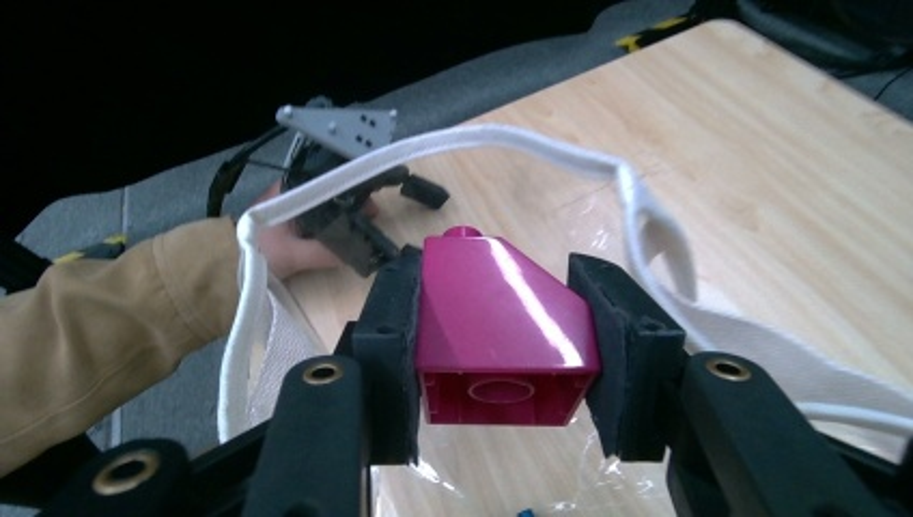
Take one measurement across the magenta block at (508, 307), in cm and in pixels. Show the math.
Real size ≈ 4.0 cm
Opposite edges: (506, 422), (510, 246)
Apparent size = √((510 − 506)² + (422 − 246)²) = 176 px
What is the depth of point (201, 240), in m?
0.36
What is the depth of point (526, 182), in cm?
43.5
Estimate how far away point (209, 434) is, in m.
1.02
